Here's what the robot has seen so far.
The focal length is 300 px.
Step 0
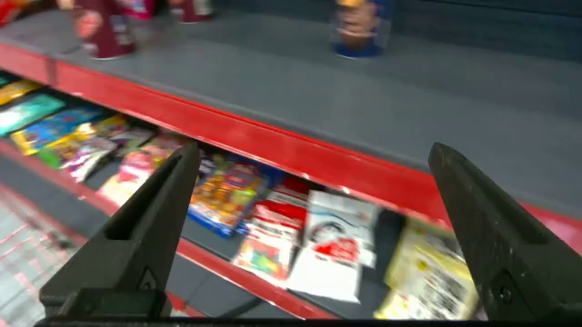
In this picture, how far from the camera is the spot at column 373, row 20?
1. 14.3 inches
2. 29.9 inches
1.

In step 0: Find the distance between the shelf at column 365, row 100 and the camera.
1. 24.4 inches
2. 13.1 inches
2.

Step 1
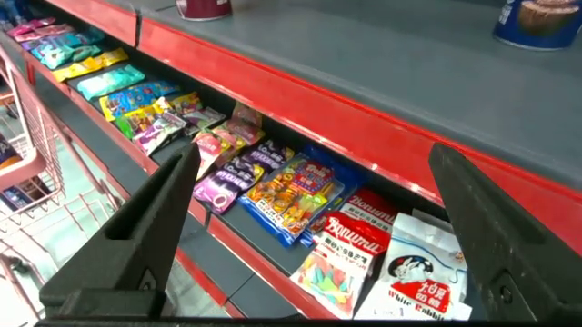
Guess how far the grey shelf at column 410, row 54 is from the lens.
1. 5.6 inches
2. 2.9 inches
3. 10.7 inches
3.

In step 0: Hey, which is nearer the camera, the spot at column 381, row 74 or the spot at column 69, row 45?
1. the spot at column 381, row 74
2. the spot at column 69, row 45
1.

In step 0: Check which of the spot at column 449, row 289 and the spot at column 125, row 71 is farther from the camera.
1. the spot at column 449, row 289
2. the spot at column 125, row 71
1.

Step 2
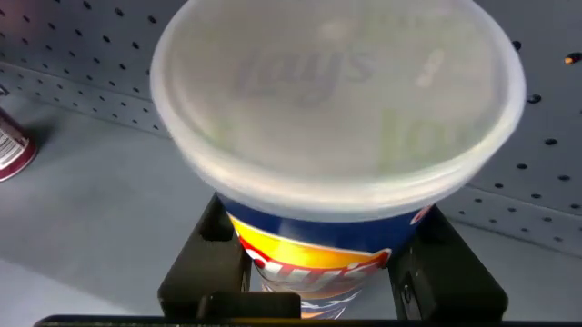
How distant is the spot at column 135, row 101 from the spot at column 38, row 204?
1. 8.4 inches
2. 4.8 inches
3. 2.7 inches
2.

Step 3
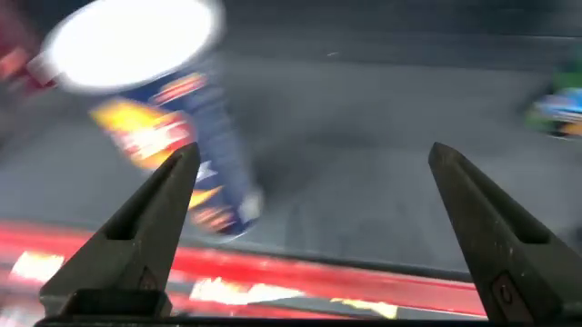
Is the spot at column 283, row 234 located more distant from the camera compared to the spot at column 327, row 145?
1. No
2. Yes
1.

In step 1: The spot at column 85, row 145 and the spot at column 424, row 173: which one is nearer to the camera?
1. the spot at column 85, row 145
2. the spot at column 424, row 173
2.

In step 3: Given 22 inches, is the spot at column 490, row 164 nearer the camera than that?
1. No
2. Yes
2.

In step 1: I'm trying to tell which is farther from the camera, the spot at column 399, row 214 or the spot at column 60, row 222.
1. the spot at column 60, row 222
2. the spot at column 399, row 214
1.

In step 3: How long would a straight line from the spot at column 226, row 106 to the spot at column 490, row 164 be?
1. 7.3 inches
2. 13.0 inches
2.

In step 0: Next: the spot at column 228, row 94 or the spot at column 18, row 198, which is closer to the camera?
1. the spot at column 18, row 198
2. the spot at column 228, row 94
2.

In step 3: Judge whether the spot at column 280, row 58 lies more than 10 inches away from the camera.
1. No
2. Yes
2.

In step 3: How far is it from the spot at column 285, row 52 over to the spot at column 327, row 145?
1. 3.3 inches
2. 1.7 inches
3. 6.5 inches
3.

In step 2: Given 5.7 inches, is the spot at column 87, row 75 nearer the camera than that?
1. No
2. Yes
1.

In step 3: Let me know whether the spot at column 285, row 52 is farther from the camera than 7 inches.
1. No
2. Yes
2.

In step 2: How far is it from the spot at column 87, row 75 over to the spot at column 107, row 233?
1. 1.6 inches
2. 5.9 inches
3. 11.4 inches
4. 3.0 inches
2.

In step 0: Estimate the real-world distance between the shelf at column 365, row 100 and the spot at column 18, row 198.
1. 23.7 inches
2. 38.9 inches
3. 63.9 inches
3.

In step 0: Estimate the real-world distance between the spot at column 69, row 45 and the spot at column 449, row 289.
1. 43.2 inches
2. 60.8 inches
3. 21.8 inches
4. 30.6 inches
4.

